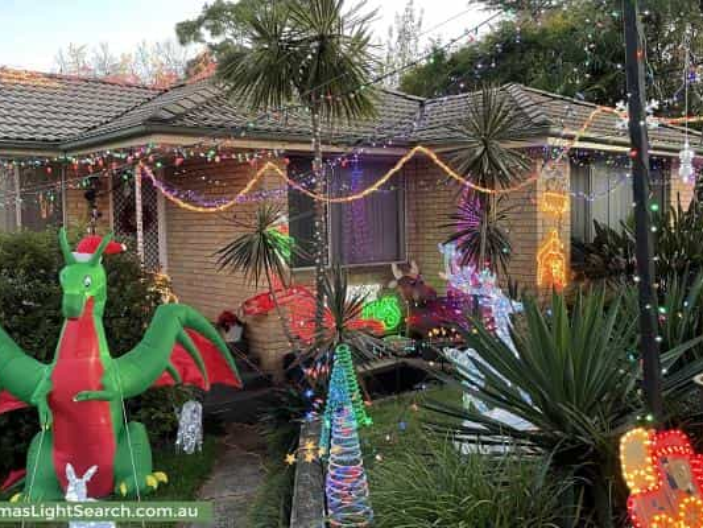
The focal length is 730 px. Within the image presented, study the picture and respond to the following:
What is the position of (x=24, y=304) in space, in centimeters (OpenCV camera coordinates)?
(-274, 34, 638)

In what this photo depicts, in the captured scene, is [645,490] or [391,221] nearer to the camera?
[645,490]

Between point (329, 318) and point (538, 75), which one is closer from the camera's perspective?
point (329, 318)

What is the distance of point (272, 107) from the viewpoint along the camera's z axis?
7959mm

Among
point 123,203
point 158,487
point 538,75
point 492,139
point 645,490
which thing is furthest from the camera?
point 538,75

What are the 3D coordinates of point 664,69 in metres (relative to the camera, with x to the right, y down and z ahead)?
(8.21, -5.12, 18.74)

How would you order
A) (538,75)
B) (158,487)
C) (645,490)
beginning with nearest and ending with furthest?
(645,490) < (158,487) < (538,75)

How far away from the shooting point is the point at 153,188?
1082 centimetres

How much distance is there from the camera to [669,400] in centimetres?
447

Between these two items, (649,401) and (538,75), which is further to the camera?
(538,75)

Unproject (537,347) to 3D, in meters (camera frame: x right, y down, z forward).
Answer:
(1.07, 0.48, 4.15)

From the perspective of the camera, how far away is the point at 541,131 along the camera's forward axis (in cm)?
957

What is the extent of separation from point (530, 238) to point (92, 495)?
687 cm

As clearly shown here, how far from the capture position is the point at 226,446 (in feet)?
23.7

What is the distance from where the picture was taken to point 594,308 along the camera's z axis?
4.34 m

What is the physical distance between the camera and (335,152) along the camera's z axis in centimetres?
997

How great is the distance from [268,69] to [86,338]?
11.1ft

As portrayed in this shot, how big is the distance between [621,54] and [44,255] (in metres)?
18.1

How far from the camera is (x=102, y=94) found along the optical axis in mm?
12386

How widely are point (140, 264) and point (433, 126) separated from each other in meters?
5.76

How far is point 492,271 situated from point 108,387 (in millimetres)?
4849

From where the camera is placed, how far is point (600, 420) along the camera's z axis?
390 centimetres

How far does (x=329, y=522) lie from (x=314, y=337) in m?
2.93
